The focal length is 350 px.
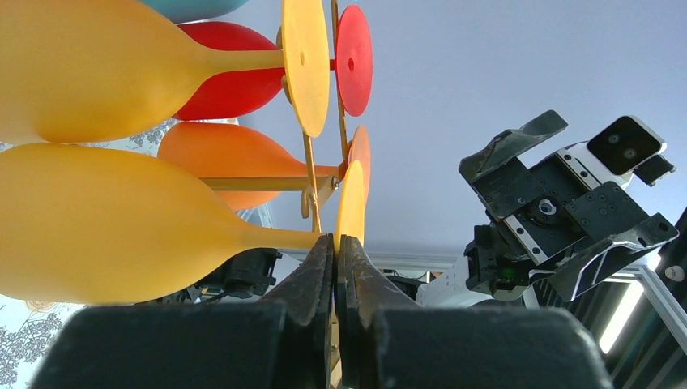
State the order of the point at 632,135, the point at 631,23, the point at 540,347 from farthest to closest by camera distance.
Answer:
the point at 631,23 > the point at 632,135 > the point at 540,347

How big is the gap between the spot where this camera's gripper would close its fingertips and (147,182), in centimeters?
9.1

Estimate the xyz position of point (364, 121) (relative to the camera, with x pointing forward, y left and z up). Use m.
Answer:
(0.742, -0.040, 0.162)

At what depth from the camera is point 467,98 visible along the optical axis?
2.222 ft

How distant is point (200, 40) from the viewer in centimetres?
27.1

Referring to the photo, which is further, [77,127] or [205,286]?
[205,286]

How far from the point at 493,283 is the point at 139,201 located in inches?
15.45

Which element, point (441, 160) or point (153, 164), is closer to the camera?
point (153, 164)

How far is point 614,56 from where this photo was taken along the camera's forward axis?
1.937 feet

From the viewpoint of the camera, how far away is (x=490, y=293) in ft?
1.447

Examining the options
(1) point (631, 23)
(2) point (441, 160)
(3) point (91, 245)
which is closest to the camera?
(3) point (91, 245)

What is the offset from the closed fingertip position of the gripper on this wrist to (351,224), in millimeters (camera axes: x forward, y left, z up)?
(1, -5, 7)

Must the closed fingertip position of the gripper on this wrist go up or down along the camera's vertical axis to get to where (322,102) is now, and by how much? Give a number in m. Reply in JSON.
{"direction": "up", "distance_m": 0.071}

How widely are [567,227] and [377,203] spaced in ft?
1.874

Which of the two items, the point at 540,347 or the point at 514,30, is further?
the point at 514,30

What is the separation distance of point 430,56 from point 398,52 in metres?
0.059

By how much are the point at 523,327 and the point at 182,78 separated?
0.603 feet

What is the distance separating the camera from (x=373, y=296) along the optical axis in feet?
0.265

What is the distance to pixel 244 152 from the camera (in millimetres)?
286

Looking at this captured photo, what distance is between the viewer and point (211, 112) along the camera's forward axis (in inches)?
11.62

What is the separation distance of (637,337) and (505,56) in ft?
9.193

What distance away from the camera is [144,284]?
15.3 centimetres

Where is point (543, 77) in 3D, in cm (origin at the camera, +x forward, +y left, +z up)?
(63.1, -36.2, 22.1)

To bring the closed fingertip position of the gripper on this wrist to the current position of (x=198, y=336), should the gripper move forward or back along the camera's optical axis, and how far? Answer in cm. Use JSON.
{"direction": "back", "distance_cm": 11.8}

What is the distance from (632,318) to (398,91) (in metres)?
2.900

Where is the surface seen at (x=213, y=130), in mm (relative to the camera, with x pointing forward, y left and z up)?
(299, 113, 58)

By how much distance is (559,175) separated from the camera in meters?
0.318
